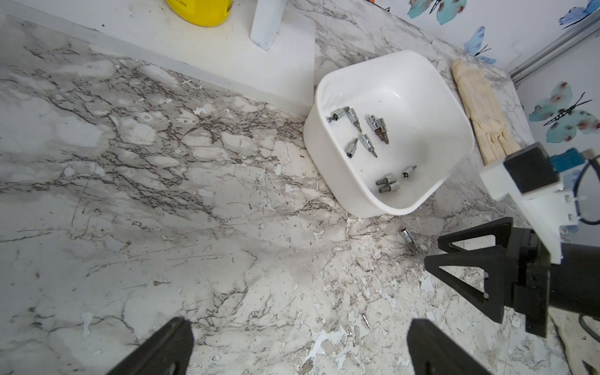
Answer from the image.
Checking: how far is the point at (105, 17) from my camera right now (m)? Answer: 0.225 m.
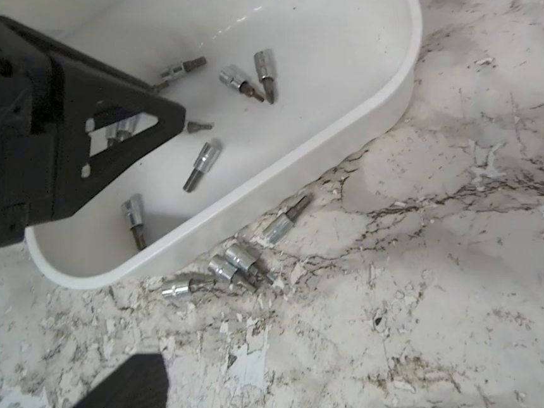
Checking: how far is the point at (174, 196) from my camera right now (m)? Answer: 0.310 m.
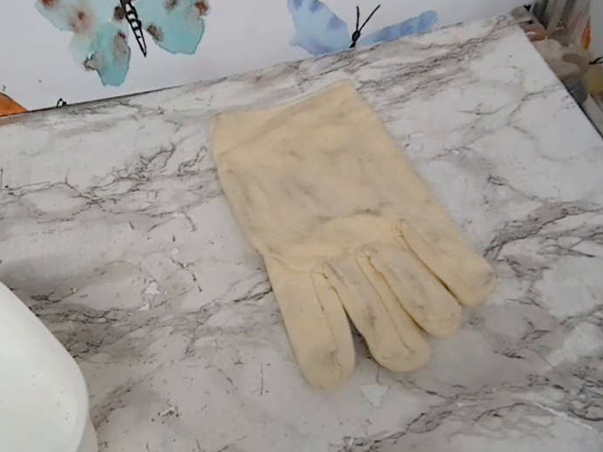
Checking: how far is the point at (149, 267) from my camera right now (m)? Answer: 0.415 m.
